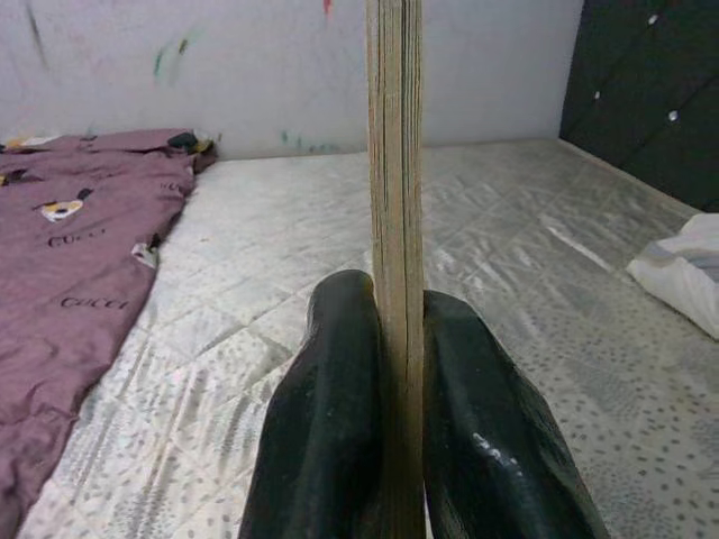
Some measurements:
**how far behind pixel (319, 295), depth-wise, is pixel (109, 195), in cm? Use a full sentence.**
Pixel (109, 195) is farther from the camera than pixel (319, 295) by 93.4 centimeters.

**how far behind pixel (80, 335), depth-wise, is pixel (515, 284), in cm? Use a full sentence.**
Pixel (515, 284) is farther from the camera than pixel (80, 335) by 11.4 centimeters.

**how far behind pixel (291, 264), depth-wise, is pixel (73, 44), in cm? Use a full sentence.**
Pixel (73, 44) is farther from the camera than pixel (291, 264) by 33.8 centimeters.

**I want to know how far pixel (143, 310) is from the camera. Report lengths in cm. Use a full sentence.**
Pixel (143, 310) has a depth from the camera of 71.6 centimeters.

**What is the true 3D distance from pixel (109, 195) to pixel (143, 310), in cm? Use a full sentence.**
The real-world distance between pixel (109, 195) and pixel (143, 310) is approximately 44.1 centimeters.

